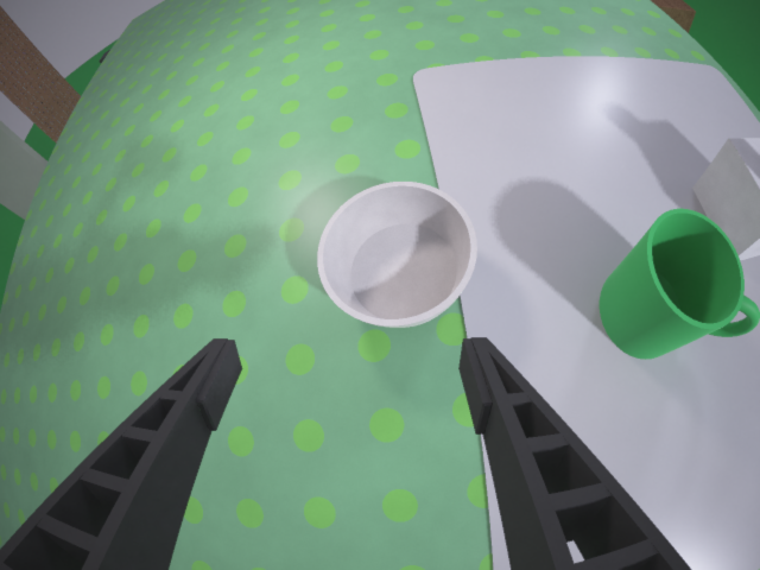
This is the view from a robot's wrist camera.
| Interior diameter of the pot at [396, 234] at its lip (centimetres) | 9.3 |
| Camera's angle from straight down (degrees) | 24 |
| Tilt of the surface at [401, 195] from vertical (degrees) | 12 |
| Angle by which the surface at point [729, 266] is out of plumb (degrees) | 0 |
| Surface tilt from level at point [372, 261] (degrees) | 0 |
